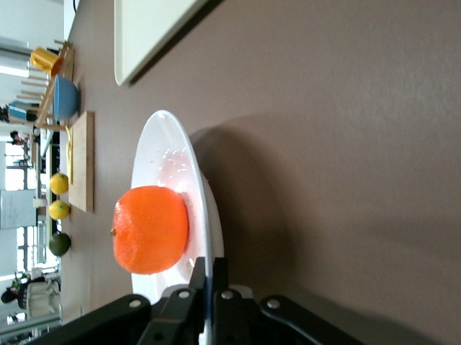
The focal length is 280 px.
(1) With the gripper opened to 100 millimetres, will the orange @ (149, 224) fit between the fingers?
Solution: yep
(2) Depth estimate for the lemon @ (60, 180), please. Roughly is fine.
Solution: Roughly 958 millimetres.
